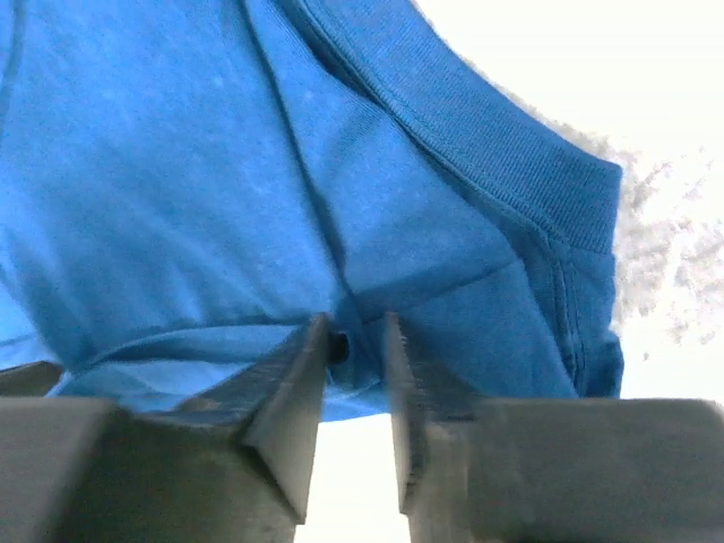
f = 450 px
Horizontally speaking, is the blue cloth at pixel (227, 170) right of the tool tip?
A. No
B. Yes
A.
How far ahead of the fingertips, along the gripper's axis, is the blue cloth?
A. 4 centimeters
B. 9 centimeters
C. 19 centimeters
A.
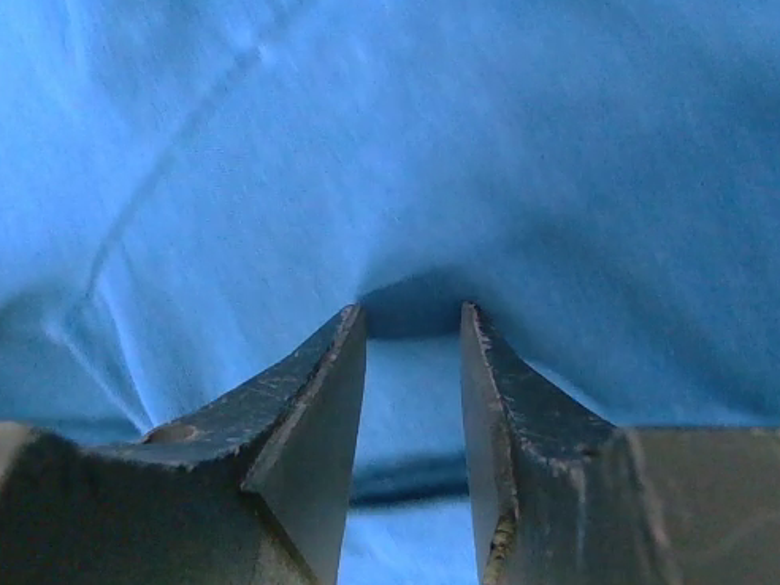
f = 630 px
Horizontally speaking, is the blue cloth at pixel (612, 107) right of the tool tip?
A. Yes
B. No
A.
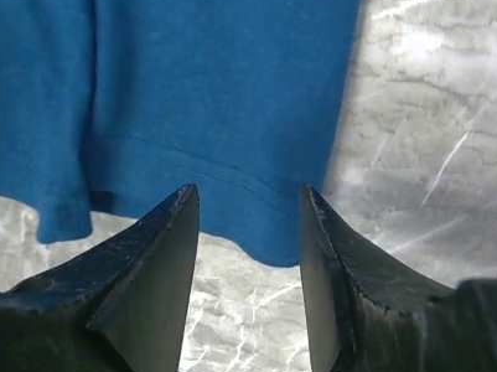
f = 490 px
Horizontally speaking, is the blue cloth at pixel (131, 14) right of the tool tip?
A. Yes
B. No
B.
